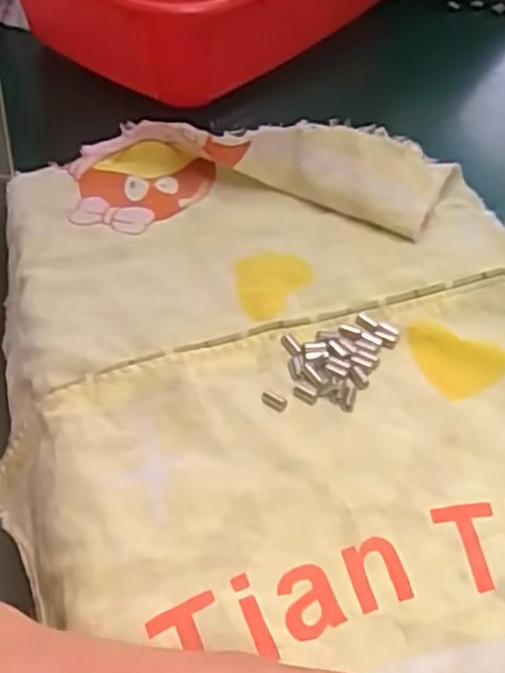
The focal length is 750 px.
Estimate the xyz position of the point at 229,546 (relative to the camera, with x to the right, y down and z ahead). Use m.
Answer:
(-0.008, 0.074, 0.264)

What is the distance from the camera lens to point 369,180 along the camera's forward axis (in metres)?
0.392

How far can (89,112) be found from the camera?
0.521m

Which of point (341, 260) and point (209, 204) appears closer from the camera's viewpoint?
point (341, 260)

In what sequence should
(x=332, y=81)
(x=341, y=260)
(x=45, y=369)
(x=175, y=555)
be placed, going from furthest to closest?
(x=332, y=81) → (x=341, y=260) → (x=45, y=369) → (x=175, y=555)

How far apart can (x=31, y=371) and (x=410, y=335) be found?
16.9cm

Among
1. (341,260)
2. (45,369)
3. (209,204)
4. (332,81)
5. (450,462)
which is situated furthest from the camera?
(332,81)

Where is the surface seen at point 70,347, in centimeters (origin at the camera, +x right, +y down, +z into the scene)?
(-8.0, 0.5, 33.5)

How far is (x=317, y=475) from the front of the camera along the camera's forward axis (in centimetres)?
28.5

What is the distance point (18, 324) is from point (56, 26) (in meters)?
0.312

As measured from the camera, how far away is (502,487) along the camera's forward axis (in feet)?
0.919

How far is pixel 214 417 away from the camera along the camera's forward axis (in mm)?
302

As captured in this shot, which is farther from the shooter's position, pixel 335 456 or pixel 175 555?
pixel 335 456

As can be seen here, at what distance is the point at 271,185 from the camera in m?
0.421

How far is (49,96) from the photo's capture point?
548 millimetres

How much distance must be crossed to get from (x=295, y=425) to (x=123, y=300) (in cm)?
11.0

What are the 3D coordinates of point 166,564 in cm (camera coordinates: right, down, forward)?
(-3.0, 7.9, 25.7)

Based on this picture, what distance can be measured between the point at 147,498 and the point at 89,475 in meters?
0.024

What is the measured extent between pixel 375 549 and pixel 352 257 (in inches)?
6.47

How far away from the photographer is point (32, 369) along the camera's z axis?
1.094 feet

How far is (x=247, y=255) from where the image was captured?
380mm

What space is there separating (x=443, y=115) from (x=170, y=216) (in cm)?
32.6

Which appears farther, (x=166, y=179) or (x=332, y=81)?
(x=332, y=81)
